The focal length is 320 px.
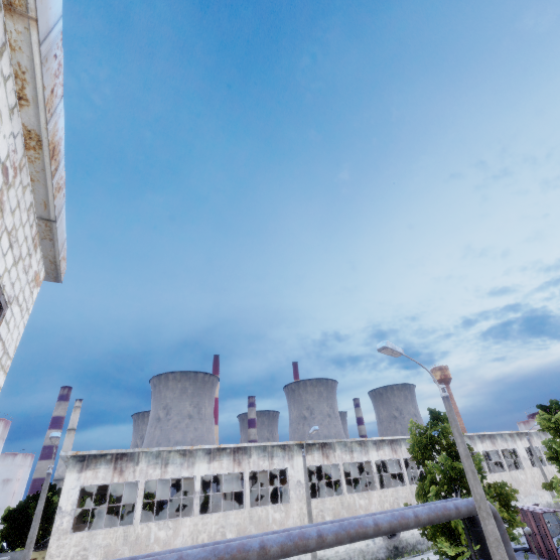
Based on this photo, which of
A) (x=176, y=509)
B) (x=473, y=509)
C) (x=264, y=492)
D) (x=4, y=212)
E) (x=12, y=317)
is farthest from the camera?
(x=176, y=509)

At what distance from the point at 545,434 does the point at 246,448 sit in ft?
161

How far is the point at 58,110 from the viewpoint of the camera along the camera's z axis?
16.3ft

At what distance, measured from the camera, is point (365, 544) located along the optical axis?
28612 mm

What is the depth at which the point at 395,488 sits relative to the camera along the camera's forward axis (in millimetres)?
32624

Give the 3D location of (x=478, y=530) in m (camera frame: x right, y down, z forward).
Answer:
(8.51, 10.62, 13.30)

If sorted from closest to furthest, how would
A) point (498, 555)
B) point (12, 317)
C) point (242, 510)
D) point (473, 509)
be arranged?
point (12, 317)
point (498, 555)
point (473, 509)
point (242, 510)

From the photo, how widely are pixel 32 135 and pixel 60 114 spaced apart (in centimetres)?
63

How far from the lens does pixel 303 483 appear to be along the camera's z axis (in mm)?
29081

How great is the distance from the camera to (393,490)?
3245 cm

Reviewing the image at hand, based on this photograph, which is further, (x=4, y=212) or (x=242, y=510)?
(x=242, y=510)

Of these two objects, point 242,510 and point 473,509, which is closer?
point 473,509

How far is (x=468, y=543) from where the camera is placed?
13.1 m

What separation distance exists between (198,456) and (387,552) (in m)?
19.6

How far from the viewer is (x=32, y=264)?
6.40 m

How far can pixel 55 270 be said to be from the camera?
7377 millimetres

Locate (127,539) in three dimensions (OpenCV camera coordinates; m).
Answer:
(-10.19, 17.53, 22.42)

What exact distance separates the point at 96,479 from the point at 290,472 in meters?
15.4

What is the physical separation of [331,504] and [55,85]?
34.7 m

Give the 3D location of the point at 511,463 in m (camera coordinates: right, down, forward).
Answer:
(44.74, 35.35, 59.92)

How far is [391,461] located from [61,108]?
198 ft

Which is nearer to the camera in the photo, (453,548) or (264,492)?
(453,548)

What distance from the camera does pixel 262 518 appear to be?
26.3 m
